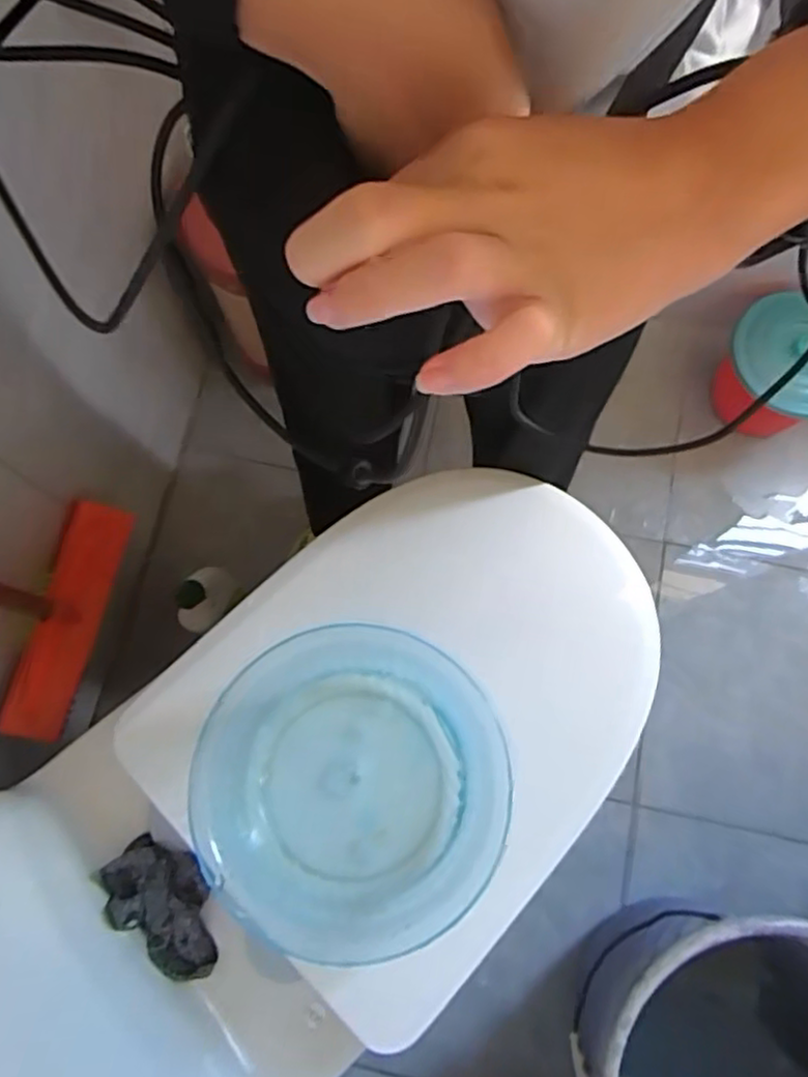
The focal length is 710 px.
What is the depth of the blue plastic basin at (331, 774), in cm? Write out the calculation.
Edges: (352, 623), (352, 966)
True size: about 27.3 cm
Apparent size = 966 - 623 = 343 px
Depth = focal length * true size / apparent size = 710 * 27.3 / 343 = 56.5 cm
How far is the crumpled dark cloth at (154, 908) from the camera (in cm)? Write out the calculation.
Edges: (165, 846), (166, 977)
True size: about 11.1 cm
Apparent size = sqrt((166 - 165)^2 + (977 - 846)^2) = 131 px
Depth = focal length * true size / apparent size = 710 * 11.1 / 131 = 60.2 cm
